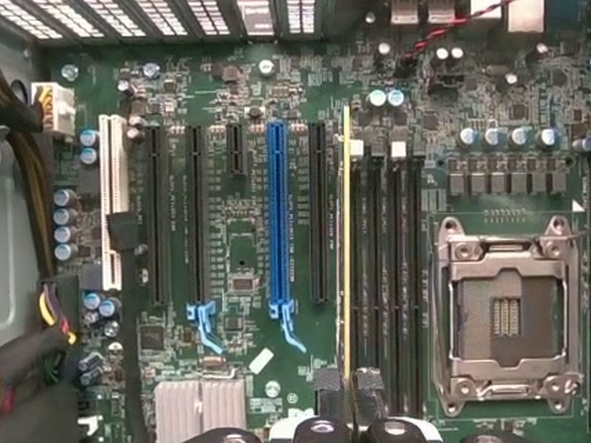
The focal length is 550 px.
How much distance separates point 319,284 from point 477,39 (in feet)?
0.487

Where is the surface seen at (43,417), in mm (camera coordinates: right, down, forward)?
(-106, 83, 231)

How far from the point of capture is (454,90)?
0.275 metres

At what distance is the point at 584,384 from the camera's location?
277 millimetres

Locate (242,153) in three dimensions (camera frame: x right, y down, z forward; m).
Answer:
(-0.026, -0.033, 0.271)

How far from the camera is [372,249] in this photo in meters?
0.276

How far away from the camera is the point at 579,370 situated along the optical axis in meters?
0.275

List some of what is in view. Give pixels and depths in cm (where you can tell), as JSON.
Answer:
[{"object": "ram", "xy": [347, 239]}, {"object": "square silver CPU socket", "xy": [506, 315], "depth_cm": 27.5}, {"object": "large green motherboard", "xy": [234, 156], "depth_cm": 27.1}]

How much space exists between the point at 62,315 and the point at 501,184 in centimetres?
21.7

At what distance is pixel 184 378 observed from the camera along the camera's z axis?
28.3cm

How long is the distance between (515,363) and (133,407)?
197mm

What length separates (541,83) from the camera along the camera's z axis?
274mm

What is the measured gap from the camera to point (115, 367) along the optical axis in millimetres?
285

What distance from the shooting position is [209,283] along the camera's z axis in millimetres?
278

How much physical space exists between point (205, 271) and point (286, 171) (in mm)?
64
